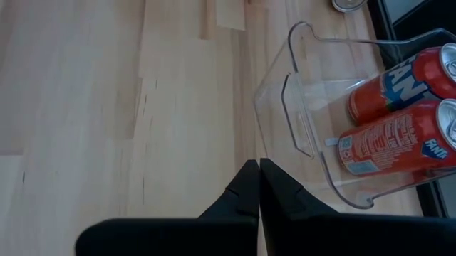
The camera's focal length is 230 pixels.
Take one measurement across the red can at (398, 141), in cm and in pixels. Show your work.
True span: about 6.2 cm
Edge pixels: (395, 112), (401, 171)
Apparent span = sqrt((401 - 395)^2 + (171 - 112)^2) = 59 px
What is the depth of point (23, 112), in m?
0.22
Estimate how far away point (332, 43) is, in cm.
37.4
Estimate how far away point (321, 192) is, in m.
0.29
